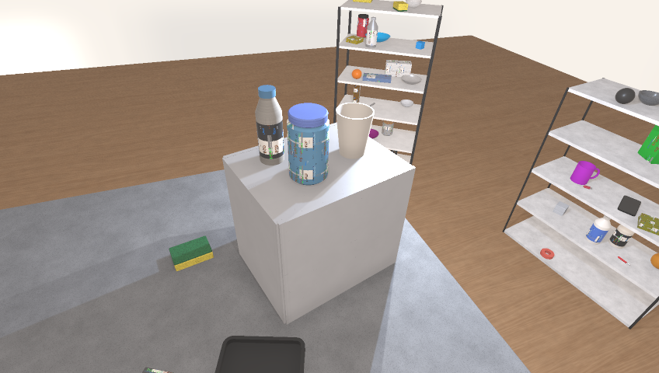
How far away does the bottle at (270, 127) sit from the point where this was shot?
(1) 81.9 inches
(2) 45.3 inches
(3) 25.1 inches
Answer:
(3) 25.1 inches
depth from camera for the surface at (446, 335)
(1) 28.2 inches
(2) 53.1 inches
Answer:
(1) 28.2 inches
What distance is the jar at (308, 143) from the camera at?
(1) 22.9 inches
(2) 39.1 inches
Answer:
(1) 22.9 inches
From the camera's point of view, is the cup at (353, 128) or the sponge at (191, 252) farther away?
(1) the cup
(2) the sponge
Answer:
(2) the sponge
Is it the surface at (527, 202) or the surface at (294, 263) that's closer to the camera?
(1) the surface at (294, 263)
(2) the surface at (527, 202)
Answer:
(1) the surface at (294, 263)
how far away is the surface at (423, 250) from the camera in this shot
(1) 4.9 inches
(2) 9.5 inches
(3) 18.3 inches
(4) 35.3 inches
Answer:
(4) 35.3 inches
Give me the depth of the surface at (210, 358).
(1) 26.2 inches
(2) 49.1 inches
(3) 14.0 inches
Answer:
(1) 26.2 inches
What is the depth value of the surface at (146, 369)?
(1) 48.2 inches
(2) 22.9 inches
(3) 70.0 inches
(4) 33.2 inches
Answer:
(2) 22.9 inches
